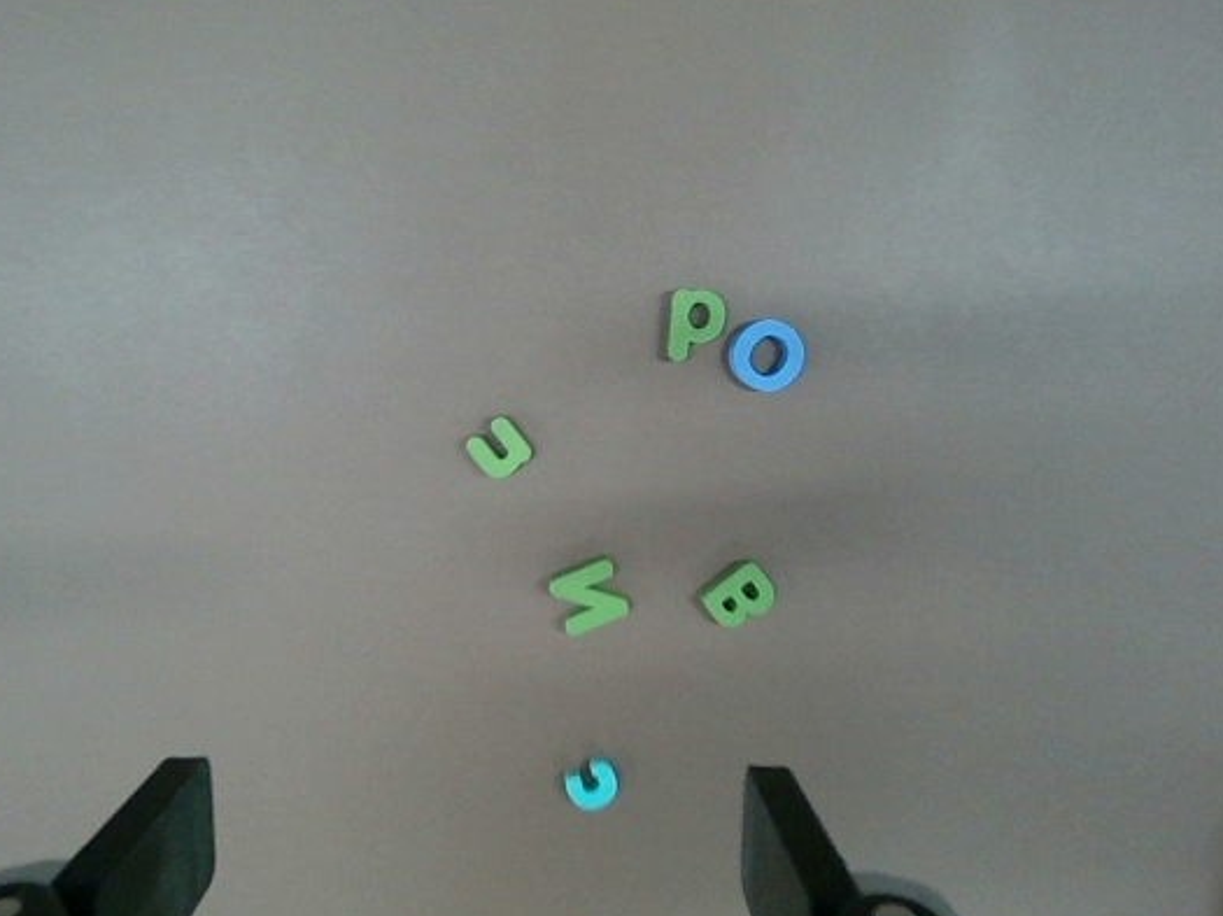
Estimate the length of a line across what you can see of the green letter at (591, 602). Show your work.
Physical size ≈ 3.2 cm
Edges: (577, 568), (601, 626)
Size in pixels = sqrt((601 - 577)^2 + (626 - 568)^2) = 63 px
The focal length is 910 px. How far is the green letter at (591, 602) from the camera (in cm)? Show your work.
Distance from the camera = focal length * physical size / size in pixels = 910 * 3.2 / 63 = 46.2 cm
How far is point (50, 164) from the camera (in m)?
0.40
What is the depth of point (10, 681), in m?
0.44
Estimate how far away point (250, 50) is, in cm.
39.7
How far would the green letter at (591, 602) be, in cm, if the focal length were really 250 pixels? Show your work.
Distance from the camera = focal length * physical size / size in pixels = 250 * 3.2 / 63 = 12.7 cm
